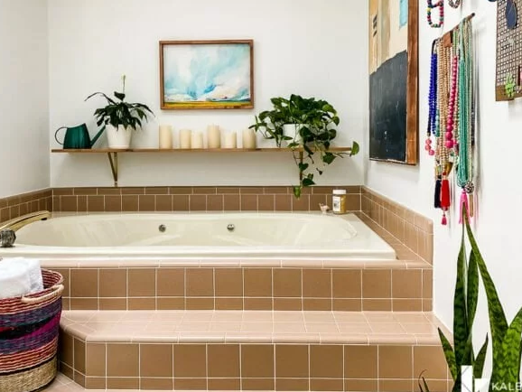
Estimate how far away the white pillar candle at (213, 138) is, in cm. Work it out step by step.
Endpoints: (213, 124), (214, 149)
True span ≈ 16.3 cm
Span in the image = √((214 − 213)² + (149 − 124)²) = 25 px
Focal length ≈ 500 px
Depth = focal length × true span ÷ span in the image = 500 × 16.3 ÷ 25 = 326.0 cm
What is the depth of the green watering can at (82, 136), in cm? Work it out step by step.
Endpoints: (55, 132), (104, 132)
True span ≈ 32.7 cm
Span in the image = 104 − 55 = 49 px
Depth = focal length × true span ÷ span in the image = 500 × 32.7 ÷ 49 = 333.7 cm
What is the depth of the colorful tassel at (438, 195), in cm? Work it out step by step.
Endpoints: (438, 178), (437, 208)
True span ≈ 10.5 cm
Span in the image = √((438 − 437)² + (208 − 178)²) = 30 px
Depth = focal length × true span ÷ span in the image = 500 × 10.5 ÷ 30 = 175.0 cm
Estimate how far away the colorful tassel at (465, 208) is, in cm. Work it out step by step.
Endpoints: (464, 189), (464, 223)
True span ≈ 10.8 cm
Span in the image = 223 − 189 = 34 px
Depth = focal length × true span ÷ span in the image = 500 × 10.8 ÷ 34 = 158.8 cm
